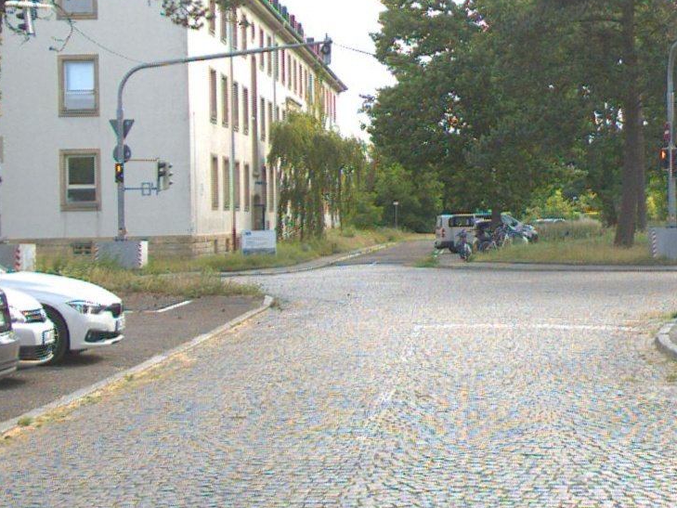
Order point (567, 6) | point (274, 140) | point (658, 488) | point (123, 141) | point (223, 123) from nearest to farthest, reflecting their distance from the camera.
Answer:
point (658, 488), point (567, 6), point (123, 141), point (223, 123), point (274, 140)

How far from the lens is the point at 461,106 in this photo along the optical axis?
226ft

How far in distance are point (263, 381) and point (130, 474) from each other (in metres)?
5.56

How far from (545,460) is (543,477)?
61cm

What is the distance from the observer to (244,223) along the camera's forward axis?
237 feet

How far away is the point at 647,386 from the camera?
1384cm

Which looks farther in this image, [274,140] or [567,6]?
[274,140]

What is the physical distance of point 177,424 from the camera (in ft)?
40.3

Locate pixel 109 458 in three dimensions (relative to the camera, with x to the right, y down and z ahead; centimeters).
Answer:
(-157, 135, 1076)

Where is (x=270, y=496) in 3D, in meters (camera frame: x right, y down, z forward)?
(-0.38, 1.32, 8.75)

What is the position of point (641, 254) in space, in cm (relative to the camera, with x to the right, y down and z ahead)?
(958, 5, 4697)

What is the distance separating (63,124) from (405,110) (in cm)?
1558

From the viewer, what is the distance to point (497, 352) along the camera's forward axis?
57.5 ft

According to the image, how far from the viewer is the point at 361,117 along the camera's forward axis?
69.0 meters

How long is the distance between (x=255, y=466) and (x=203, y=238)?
169 feet

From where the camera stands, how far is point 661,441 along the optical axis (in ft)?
33.8

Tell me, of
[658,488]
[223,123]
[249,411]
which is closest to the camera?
[658,488]

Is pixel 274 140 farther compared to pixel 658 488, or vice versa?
pixel 274 140

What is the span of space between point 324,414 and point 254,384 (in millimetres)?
3150

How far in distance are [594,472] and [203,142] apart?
53.3 metres

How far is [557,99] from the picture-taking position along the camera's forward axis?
55.9 meters

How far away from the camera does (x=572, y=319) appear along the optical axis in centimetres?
2290

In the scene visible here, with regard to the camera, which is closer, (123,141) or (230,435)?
(230,435)
